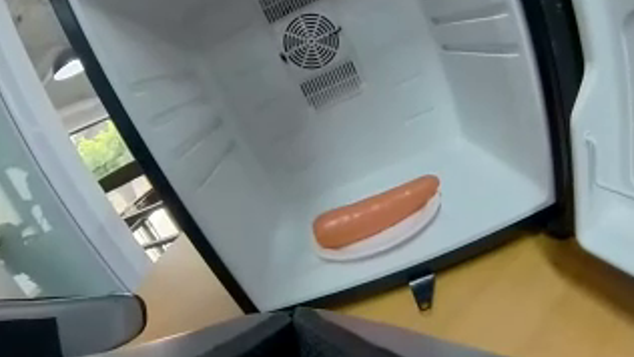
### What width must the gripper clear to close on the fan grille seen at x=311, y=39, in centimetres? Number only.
8.1

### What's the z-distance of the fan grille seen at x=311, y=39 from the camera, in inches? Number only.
16.9

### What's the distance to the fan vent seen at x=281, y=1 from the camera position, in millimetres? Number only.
413

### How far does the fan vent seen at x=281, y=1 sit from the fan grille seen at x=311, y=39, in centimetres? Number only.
7.2

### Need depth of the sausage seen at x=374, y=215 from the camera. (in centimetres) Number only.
36.8

